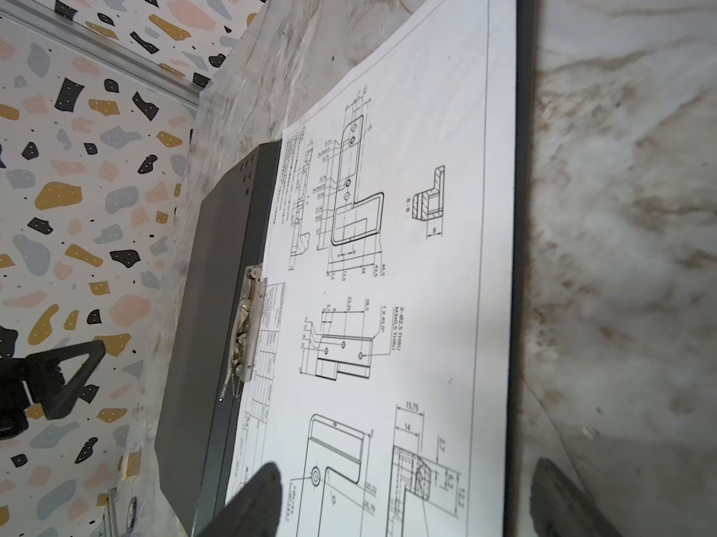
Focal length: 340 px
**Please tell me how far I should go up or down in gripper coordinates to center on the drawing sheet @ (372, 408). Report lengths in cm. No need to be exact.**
3 centimeters down

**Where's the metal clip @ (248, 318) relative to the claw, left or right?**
Left

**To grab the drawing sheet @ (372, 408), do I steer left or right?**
Left

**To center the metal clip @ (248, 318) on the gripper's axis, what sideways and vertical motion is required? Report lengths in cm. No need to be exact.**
12 centimeters left, then 6 centimeters down

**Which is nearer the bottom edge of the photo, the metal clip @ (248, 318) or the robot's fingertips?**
The robot's fingertips

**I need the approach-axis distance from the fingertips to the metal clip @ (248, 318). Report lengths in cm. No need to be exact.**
17 centimeters

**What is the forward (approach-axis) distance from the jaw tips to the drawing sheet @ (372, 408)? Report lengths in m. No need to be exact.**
0.05 meters

